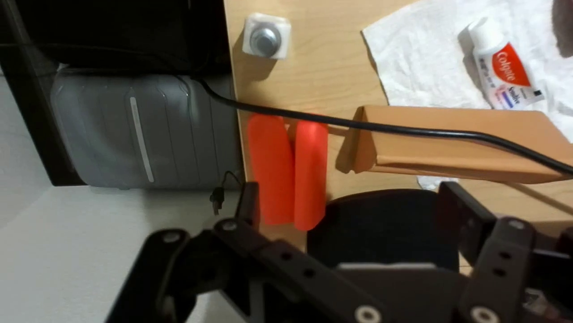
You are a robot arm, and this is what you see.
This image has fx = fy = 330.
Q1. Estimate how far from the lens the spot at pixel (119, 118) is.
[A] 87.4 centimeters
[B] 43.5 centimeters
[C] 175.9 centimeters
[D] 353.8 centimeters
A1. [A]

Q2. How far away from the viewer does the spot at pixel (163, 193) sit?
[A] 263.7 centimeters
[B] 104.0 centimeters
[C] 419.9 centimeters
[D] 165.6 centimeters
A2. [B]

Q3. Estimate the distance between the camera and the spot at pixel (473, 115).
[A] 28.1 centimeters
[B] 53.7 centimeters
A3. [A]

